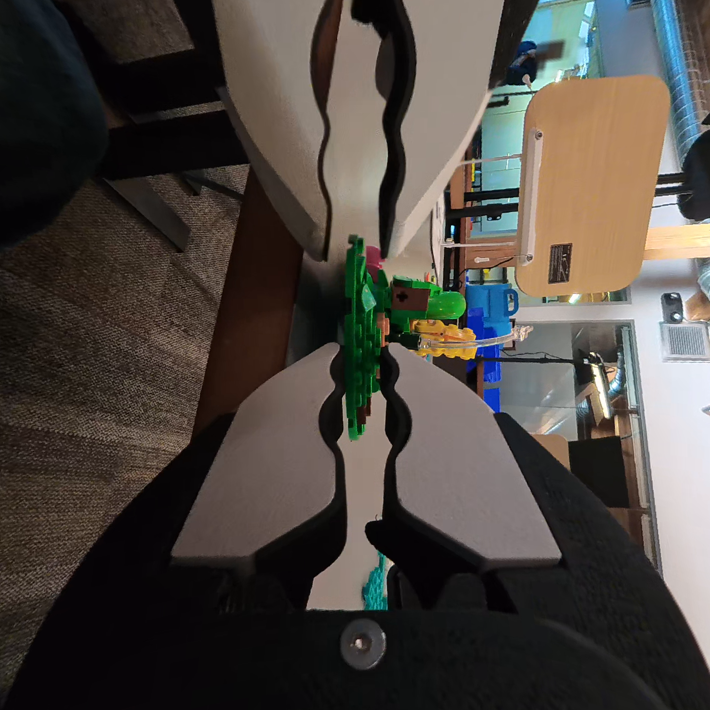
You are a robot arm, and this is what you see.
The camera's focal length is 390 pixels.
Q: Ranking the plate at [359, 310] and the brown block at [410, 299] by distance from the camera, which comes out farther?
A: The brown block
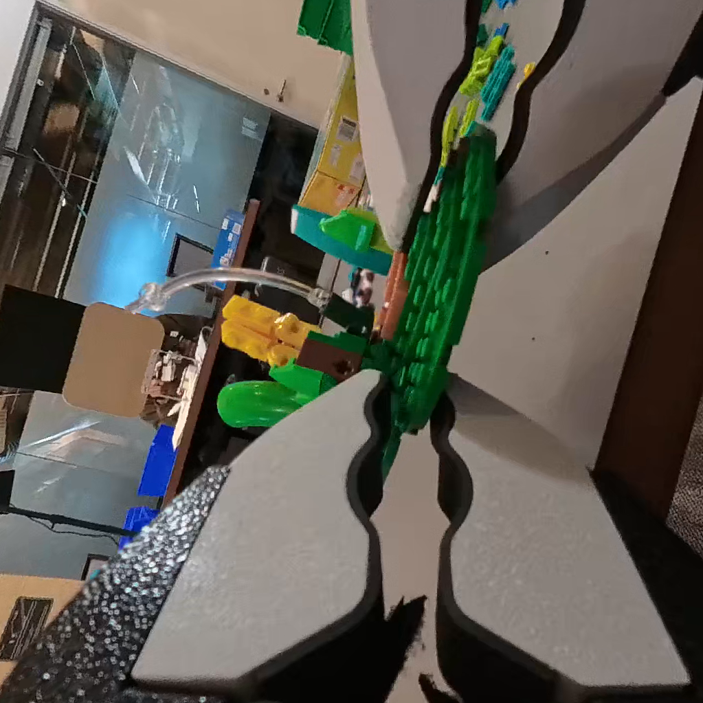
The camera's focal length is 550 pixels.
Q: Ranking the white table at [566, 294] and the surface at [642, 563] by distance from the camera, which comes out farther?
A: The white table at [566, 294]
